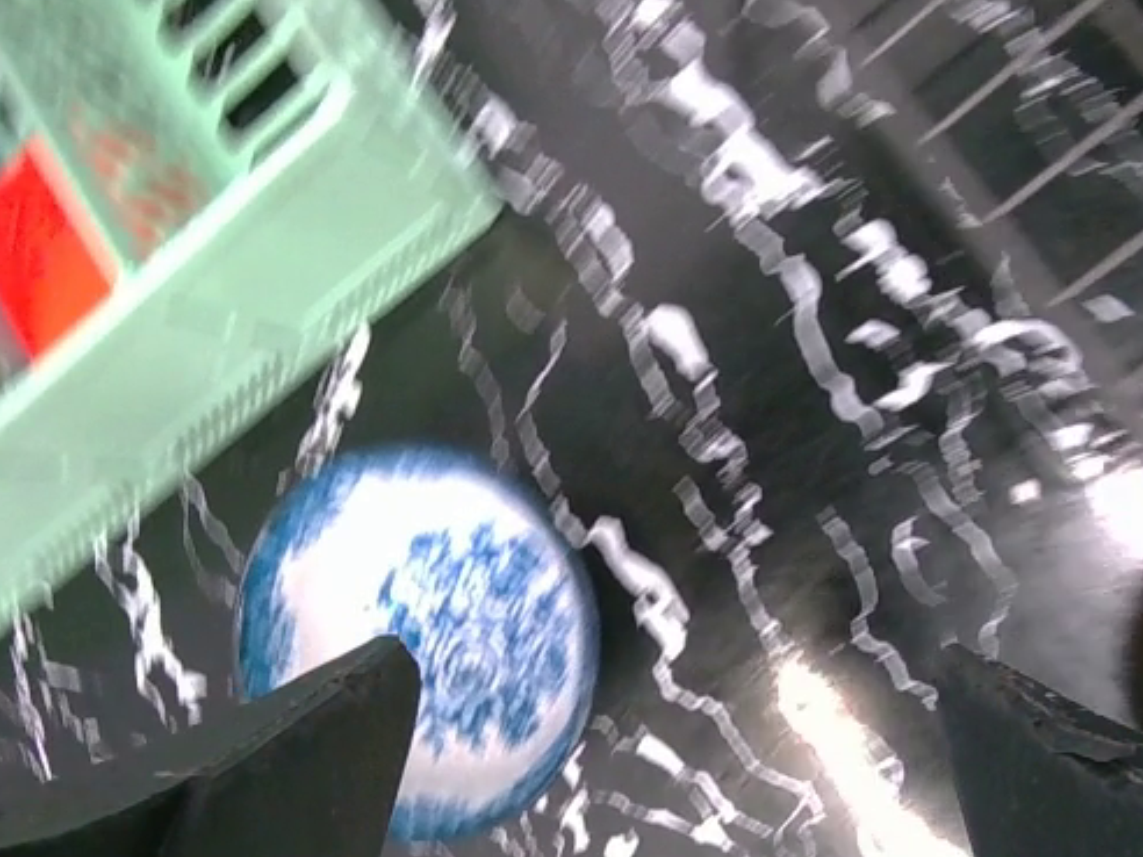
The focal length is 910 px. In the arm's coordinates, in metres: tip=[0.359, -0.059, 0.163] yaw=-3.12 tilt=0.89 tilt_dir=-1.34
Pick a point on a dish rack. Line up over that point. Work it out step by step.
Dish rack: pixel (207, 177)
Spot straight below the gripper: (796, 606)
Error right in the image ≈ -0.211 m
Error up in the image ≈ 0.149 m
Image right, in the arm's axes = (cos(yaw), sin(yaw)) = (cos(-3.12), sin(-3.12)) = (-1.000, -0.022)
Image up, in the arm's axes = (-sin(yaw), cos(yaw)) = (0.022, -1.000)
Move = error right · image right + error up · image up = -0.211 · (-1.000, -0.022) + 0.149 · (0.022, -1.000) = (0.214, -0.144) m
Goal = tip + move = (0.359, -0.059) + (0.214, -0.144) = (0.573, -0.203) m
Length of the move = √(0.214² + (-0.144)²) = 0.258 m
Lined up before moving (within 0.02 m)? 0.258 ≥ 0.02, so no
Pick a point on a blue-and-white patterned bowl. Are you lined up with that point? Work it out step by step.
Blue-and-white patterned bowl: pixel (414, 544)
Spot straight below the gripper: (796, 606)
Error right in the image ≈ -0.124 m
Error up in the image ≈ 0.019 m
Image right, in the arm's axes = (cos(yaw), sin(yaw)) = (cos(-3.12), sin(-3.12)) = (-1.000, -0.022)
Image up, in the arm's axes = (-sin(yaw), cos(yaw)) = (0.022, -1.000)
Move = error right · image right + error up · image up = -0.124 · (-1.000, -0.022) + 0.019 · (0.022, -1.000) = (0.124, -0.016) m
Goal = tip + move = (0.359, -0.059) + (0.124, -0.016) = (0.483, -0.075) m
Length of the move = √(0.124² + (-0.016)²) = 0.125 m
Lined up (within 0.02 m)? 0.125 ≥ 0.02, so no
